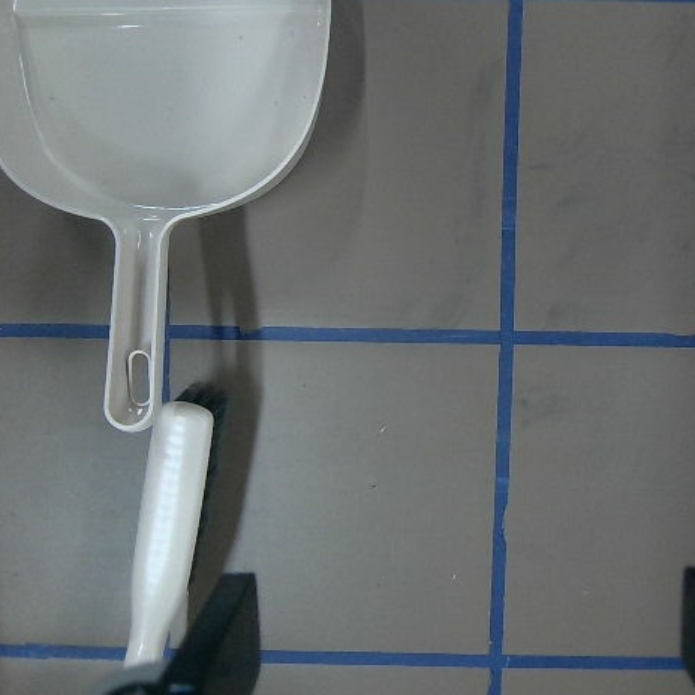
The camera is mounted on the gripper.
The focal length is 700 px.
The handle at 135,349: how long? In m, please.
roughly 0.128 m
